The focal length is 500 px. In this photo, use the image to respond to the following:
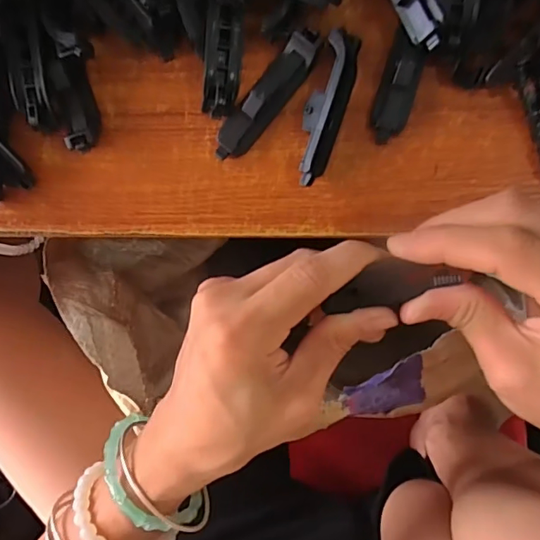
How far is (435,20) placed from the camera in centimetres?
22.8

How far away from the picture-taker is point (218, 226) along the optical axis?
10.49 inches

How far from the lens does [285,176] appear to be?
0.263 metres

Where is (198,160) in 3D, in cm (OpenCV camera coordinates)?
(-3.8, -5.8, 26.5)

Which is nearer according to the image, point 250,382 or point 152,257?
point 250,382

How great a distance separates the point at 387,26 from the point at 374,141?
58mm

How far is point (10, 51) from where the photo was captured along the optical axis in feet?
0.817

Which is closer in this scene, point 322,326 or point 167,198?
point 322,326

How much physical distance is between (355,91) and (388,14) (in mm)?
41

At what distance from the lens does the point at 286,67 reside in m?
0.249

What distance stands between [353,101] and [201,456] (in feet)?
0.610

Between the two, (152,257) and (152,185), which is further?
(152,257)

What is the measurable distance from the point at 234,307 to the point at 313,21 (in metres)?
0.159

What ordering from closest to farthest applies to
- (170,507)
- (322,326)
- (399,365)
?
(322,326) < (170,507) < (399,365)

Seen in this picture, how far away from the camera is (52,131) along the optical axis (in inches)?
10.55

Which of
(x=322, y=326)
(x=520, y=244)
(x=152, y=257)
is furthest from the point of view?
(x=152, y=257)

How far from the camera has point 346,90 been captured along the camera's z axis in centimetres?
25.5

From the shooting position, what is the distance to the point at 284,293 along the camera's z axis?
0.187 metres

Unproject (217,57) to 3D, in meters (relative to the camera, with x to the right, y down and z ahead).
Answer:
(-0.026, -0.106, 0.247)

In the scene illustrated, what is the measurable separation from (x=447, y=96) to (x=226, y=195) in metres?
0.124

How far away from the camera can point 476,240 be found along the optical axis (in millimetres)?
176

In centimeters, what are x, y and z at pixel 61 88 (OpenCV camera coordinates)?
(-10.7, -9.3, 25.4)

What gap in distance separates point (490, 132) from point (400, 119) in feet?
0.152
